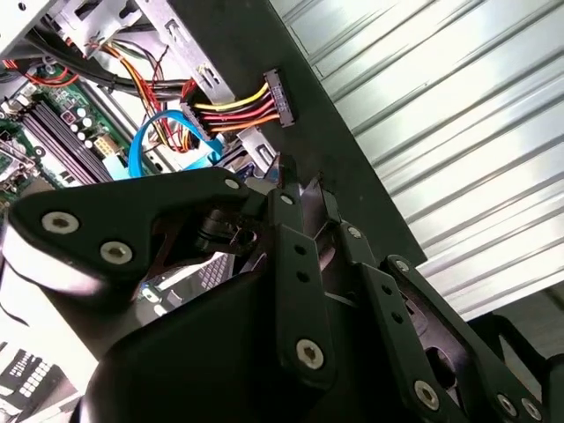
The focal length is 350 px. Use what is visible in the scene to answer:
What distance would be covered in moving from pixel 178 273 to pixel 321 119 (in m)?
0.144

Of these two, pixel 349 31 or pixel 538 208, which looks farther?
pixel 538 208

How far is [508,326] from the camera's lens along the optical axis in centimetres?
90.8

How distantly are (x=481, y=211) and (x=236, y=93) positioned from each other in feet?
1.065

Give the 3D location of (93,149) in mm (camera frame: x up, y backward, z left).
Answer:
(59, -341, 183)

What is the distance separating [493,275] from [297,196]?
388 millimetres

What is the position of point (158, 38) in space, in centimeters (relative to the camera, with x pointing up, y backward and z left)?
(15.2, -30.6, 10.8)

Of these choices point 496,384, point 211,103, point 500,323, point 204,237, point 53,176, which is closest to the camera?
point 496,384

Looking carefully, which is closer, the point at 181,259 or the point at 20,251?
the point at 20,251

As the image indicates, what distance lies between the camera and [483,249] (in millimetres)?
398

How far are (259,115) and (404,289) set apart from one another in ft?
0.323

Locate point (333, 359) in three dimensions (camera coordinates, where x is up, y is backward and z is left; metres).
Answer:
(-0.028, -0.065, -0.010)

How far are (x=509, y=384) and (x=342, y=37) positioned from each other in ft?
0.955

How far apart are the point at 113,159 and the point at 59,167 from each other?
6.8cm

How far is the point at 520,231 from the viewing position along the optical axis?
385mm

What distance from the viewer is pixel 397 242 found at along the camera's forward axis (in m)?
0.196

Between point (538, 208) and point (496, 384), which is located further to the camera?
point (538, 208)

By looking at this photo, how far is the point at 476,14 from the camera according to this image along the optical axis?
291 mm

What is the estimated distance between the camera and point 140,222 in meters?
0.078

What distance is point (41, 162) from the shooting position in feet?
1.163

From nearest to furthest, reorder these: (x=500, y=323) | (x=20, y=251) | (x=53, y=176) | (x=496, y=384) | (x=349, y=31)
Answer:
(x=20, y=251) < (x=496, y=384) < (x=349, y=31) < (x=53, y=176) < (x=500, y=323)

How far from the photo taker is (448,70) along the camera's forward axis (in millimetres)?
313

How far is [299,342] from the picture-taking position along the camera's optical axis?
0.065m
